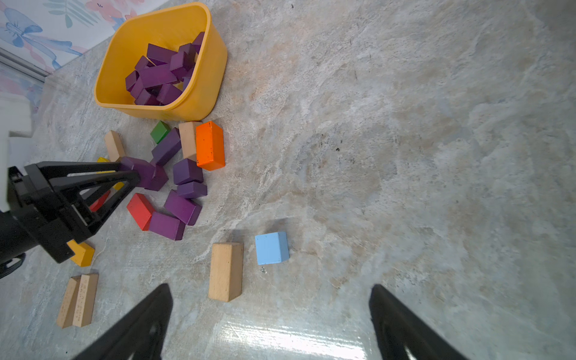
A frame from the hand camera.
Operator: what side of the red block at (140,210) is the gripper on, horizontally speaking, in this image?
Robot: right
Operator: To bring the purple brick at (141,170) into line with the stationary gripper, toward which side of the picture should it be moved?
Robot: right
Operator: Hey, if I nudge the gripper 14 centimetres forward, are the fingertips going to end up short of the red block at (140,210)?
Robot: yes
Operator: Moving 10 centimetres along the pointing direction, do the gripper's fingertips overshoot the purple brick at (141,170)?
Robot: no
